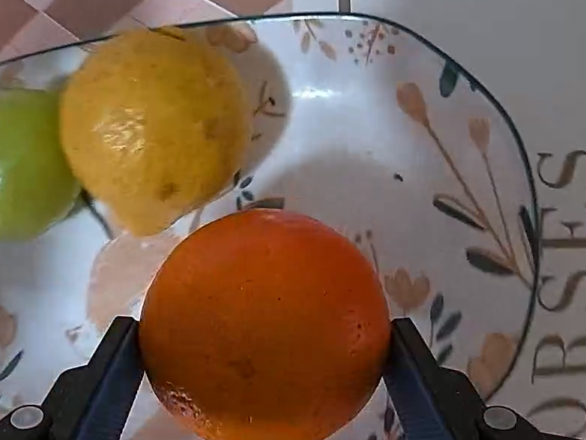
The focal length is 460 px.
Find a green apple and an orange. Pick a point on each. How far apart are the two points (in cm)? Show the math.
Green apple: pixel (21, 186), depth ≈ 14.6 cm
Orange: pixel (266, 314), depth ≈ 9.6 cm
Difference across the image ≈ 8.9 cm
Depth difference = 14.6 - 9.6 = 5.0 cm
Distance = √(difference across the image² + depth difference²) = √(8.9² + 5.0²) = 10.2 cm
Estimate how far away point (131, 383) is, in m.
0.103
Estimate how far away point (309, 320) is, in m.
0.096
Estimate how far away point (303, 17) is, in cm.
14.9
